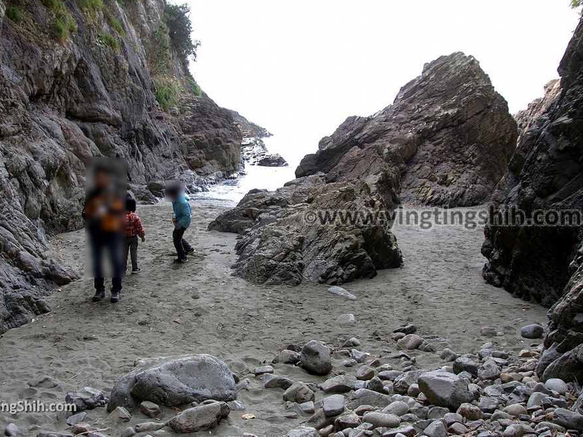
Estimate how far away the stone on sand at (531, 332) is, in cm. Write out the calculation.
Endpoints: (520, 331), (543, 331)
True size ≈ 26.0 cm
Size in the image = 543 - 520 = 23 px
Focal length ≈ 470 px
Distance from the camera = focal length * true size / size in the image = 470 * 26.0 / 23 = 531.3 cm
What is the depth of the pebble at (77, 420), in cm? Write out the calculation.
Endpoints: (66, 422), (86, 415)
True size ≈ 16.2 cm
Size in the image = sqrt((86 - 66)^2 + (422 - 415)^2) = 21 px
Distance from the camera = focal length * true size / size in the image = 470 * 16.2 / 21 = 362.6 cm
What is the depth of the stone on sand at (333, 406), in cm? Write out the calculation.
Endpoints: (321, 405), (345, 405)
True size ≈ 17.7 cm
Size in the image = 345 - 321 = 24 px
Distance from the camera = focal length * true size / size in the image = 470 * 17.7 / 24 = 346.6 cm
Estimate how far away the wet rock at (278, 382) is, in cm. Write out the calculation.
Endpoints: (263, 380), (293, 383)
True size ≈ 26.3 cm
Size in the image = sqrt((293 - 263)^2 + (383 - 380)^2) = 30 px
Distance from the camera = focal length * true size / size in the image = 470 * 26.3 / 30 = 412.0 cm
